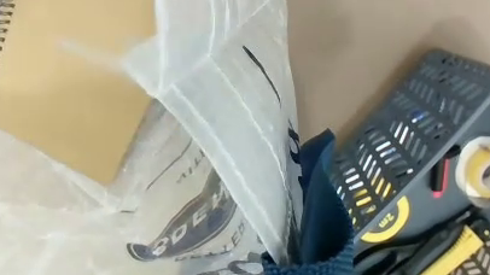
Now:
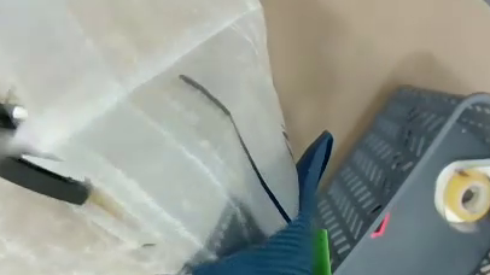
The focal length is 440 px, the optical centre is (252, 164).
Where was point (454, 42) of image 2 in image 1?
[487, 12]
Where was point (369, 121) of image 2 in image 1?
[395, 81]
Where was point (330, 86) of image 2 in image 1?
[358, 41]
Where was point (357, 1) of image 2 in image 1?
out of view
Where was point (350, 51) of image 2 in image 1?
[383, 7]
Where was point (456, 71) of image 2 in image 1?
[486, 41]
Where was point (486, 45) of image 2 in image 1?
out of view
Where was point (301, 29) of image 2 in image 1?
out of view
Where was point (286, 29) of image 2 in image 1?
out of view
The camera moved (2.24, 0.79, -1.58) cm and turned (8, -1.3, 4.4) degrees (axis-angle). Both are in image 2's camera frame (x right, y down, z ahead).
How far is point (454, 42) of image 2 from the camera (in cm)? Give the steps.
In image 1: (487, 12)
Lens distortion: too large to triangulate
Estimated depth ≈ 36.3 cm
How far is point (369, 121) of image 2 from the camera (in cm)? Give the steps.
In image 1: (395, 81)
Lens distortion: too large to triangulate
Estimated depth ≈ 38.1 cm
